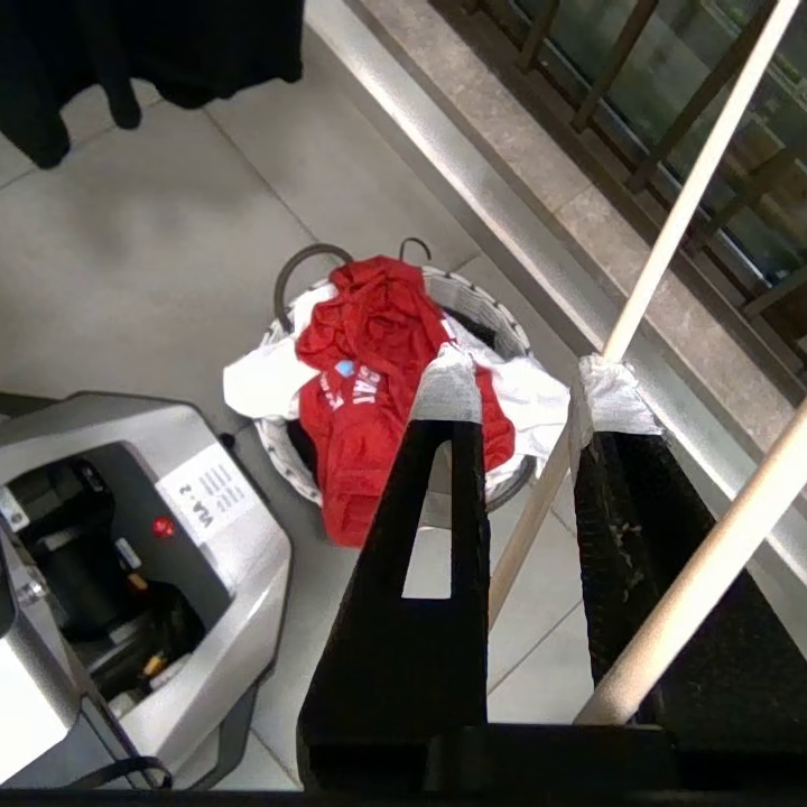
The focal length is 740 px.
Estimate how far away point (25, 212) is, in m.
1.25
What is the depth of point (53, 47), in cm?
71.3
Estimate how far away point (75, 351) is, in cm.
120.6
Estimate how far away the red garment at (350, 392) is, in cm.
95.2
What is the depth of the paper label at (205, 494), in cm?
92.7
